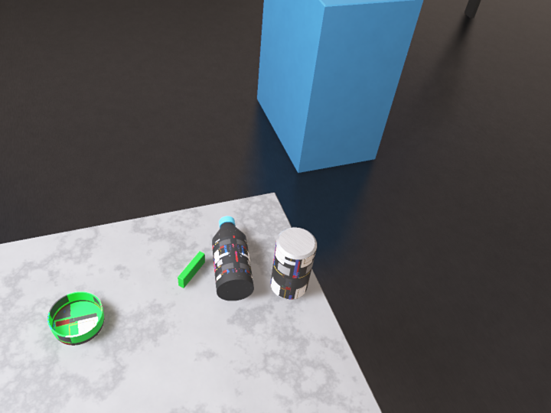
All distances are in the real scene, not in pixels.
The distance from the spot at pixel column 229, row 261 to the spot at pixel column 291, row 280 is 109 mm.
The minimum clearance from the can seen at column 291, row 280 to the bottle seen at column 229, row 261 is 34 mm.
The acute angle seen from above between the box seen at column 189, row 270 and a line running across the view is 62 degrees.
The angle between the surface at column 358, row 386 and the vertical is 90 degrees.
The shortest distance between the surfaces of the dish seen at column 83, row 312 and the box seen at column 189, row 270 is 127 mm.
